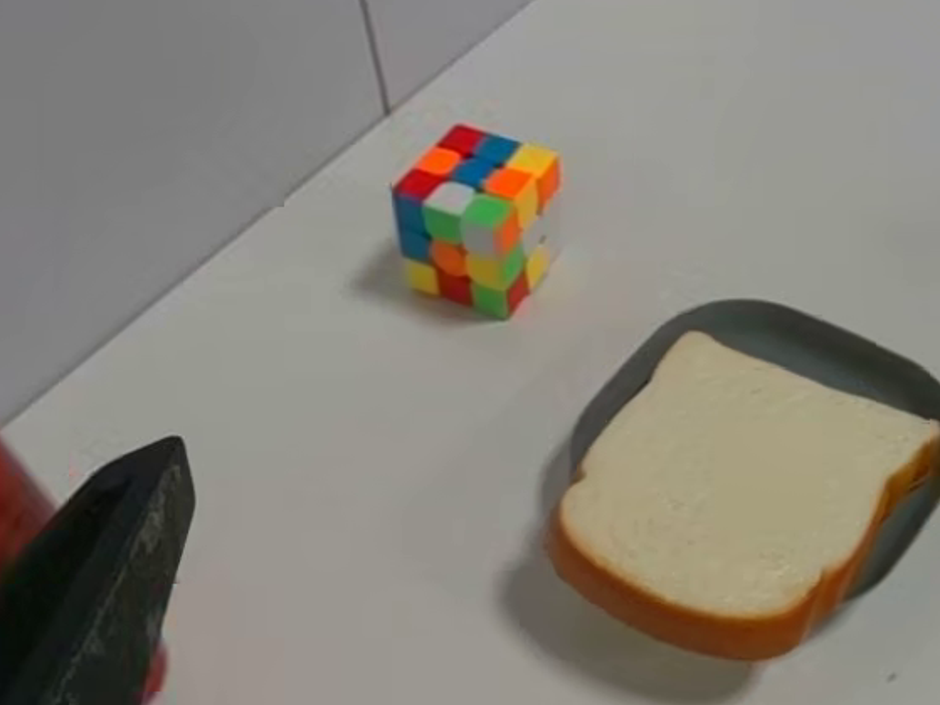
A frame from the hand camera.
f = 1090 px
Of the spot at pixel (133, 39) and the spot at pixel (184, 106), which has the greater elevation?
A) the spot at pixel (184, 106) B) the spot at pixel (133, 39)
B
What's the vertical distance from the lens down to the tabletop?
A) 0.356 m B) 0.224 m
A
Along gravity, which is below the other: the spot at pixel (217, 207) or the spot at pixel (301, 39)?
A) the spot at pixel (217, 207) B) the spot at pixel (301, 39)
A
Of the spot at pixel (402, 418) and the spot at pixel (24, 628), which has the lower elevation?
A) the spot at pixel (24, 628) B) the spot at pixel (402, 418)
B
